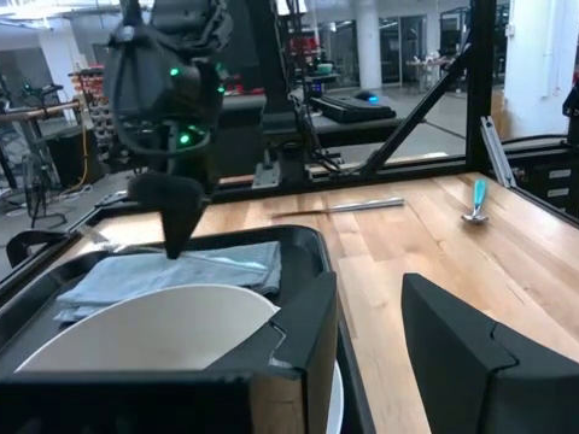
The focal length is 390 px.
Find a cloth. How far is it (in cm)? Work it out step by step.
Location: (128, 276)
Opposite edges: (64, 293), (280, 263)
Size in pixels = √((280 − 64)² + (293 − 263)²) = 218 px
Actual size ≈ 25.2 cm
Depth = focal length × actual size ÷ size in pixels = 390 × 25.2 ÷ 218 = 45.1 cm
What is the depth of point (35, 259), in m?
0.516
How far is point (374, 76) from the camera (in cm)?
428.4
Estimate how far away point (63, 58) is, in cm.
397.8
